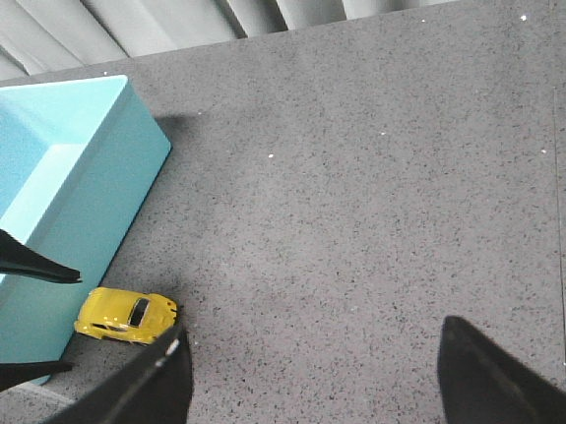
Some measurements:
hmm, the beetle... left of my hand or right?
Left.
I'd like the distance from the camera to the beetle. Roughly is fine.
43 cm.
